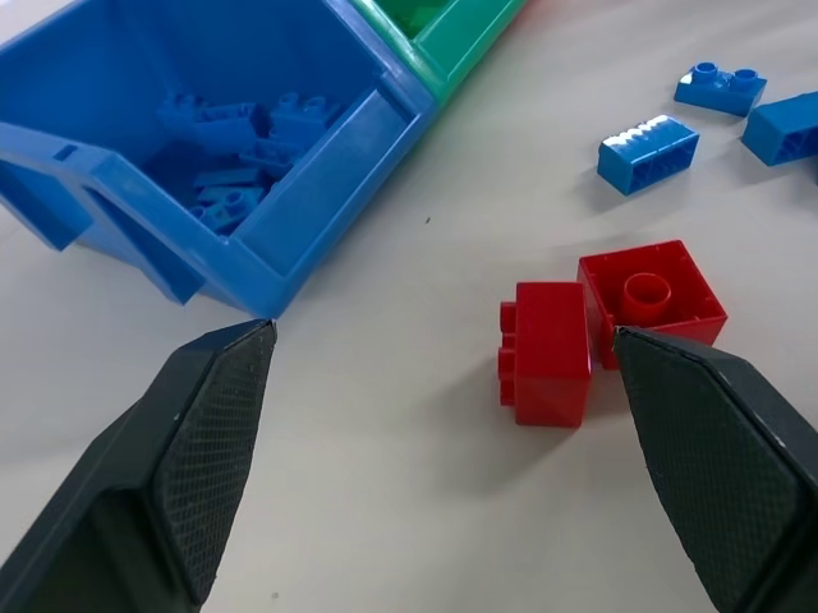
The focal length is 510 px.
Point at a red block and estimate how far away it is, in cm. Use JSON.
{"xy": [543, 358], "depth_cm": 13.5}
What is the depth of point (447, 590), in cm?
12.6
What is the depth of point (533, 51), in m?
0.286
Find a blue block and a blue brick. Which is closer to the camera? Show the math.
Blue block: pixel (655, 150), depth ≈ 19.8 cm
Blue brick: pixel (711, 88), depth ≈ 22.3 cm
Comparison: 19.8 < 22.3
Closer to the camera: blue block
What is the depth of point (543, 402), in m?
0.141
